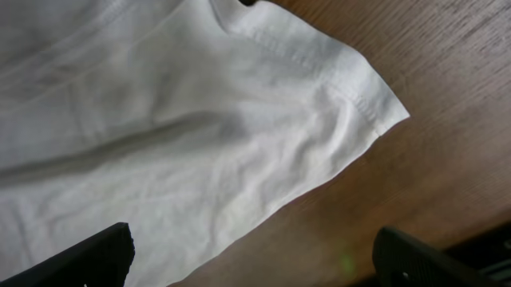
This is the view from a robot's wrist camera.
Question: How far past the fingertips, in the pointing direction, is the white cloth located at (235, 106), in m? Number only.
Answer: 0.079

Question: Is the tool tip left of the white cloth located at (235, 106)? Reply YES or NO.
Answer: NO

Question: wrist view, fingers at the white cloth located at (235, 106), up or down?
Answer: up

